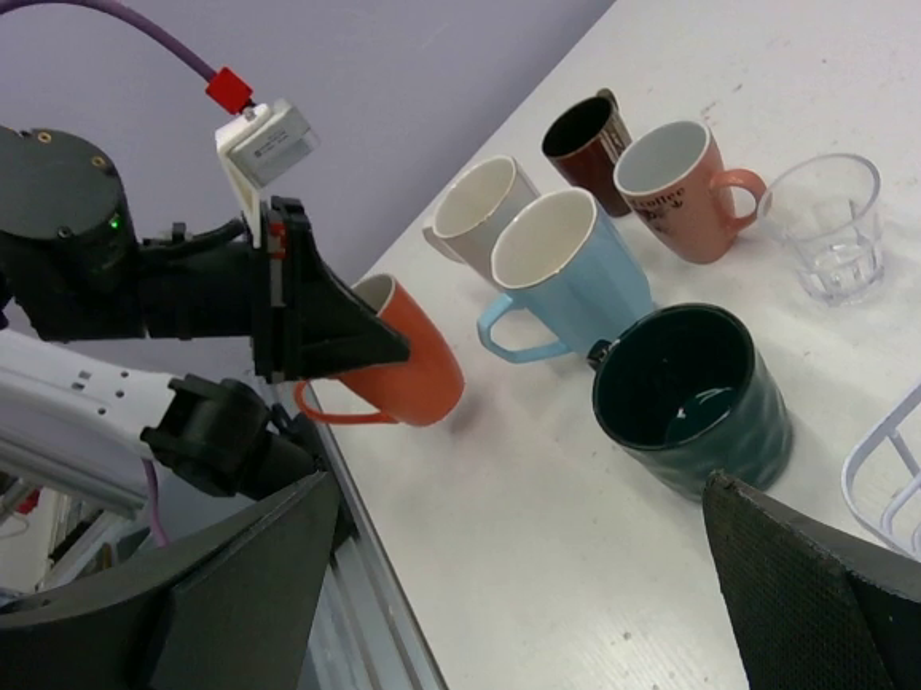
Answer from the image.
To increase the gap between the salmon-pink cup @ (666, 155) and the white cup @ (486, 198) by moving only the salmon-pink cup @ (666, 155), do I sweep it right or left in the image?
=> right
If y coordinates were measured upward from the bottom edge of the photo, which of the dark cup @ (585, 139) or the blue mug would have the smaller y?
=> the blue mug
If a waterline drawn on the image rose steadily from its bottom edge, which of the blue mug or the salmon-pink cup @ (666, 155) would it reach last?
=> the salmon-pink cup
